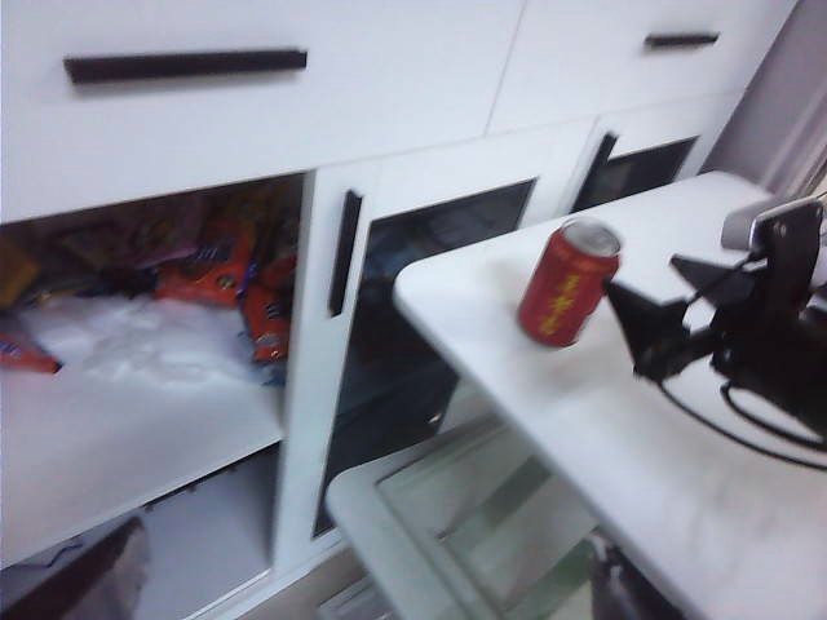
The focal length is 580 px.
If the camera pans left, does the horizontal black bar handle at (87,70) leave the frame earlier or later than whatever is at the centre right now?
later
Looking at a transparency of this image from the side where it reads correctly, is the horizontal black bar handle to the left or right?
left
